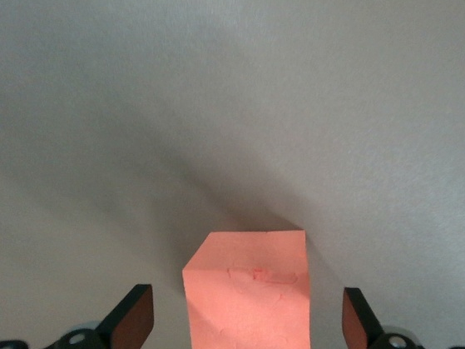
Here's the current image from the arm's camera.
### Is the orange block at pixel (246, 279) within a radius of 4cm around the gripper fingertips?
yes

